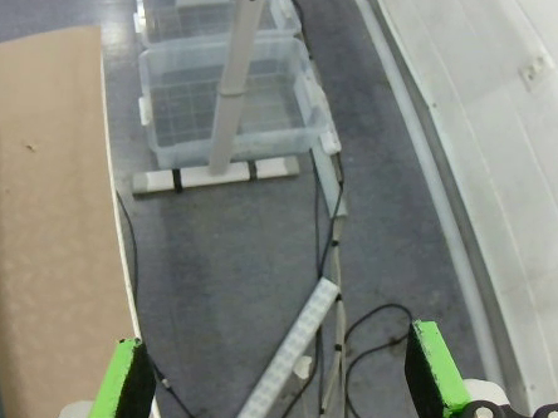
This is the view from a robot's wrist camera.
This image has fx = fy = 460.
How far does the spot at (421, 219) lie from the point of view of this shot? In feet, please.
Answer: The depth is 4.7ft.
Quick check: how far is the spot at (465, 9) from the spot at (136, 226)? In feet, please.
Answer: They're about 3.9ft apart.
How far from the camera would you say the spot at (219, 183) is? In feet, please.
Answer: Somewhere near 4.5ft.
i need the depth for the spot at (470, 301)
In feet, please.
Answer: 4.4ft.
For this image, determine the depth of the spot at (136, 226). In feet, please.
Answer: About 4.2ft.
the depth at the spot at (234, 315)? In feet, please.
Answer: Somewhere near 4.0ft.
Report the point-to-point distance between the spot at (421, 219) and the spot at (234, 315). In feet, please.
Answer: Just about 2.2ft.
